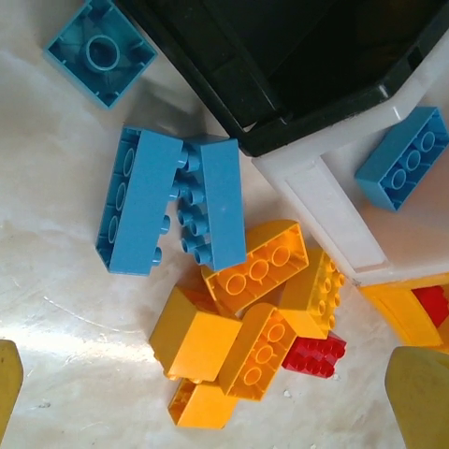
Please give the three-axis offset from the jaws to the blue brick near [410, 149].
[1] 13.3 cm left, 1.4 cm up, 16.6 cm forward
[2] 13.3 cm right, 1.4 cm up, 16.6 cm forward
[2]
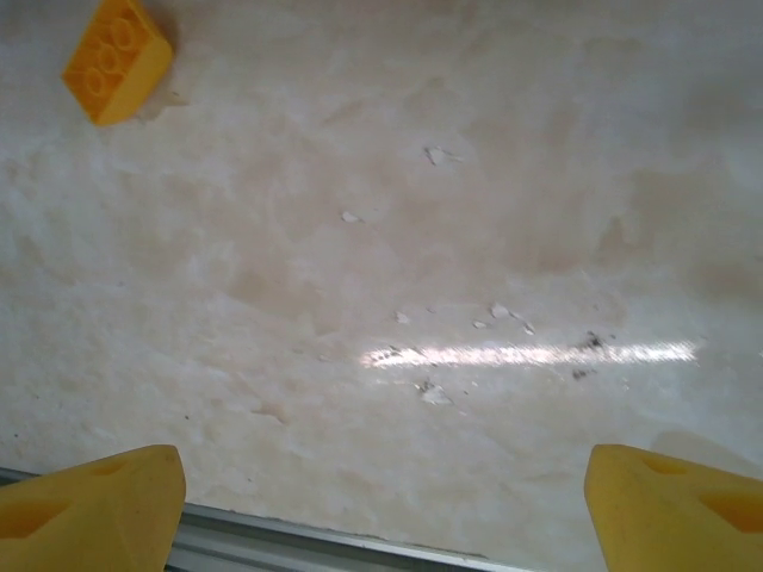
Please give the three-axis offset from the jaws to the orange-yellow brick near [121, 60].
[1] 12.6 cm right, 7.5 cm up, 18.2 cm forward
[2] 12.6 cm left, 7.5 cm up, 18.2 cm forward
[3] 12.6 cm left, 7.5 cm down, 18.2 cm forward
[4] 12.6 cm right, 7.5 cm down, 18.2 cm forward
[2]
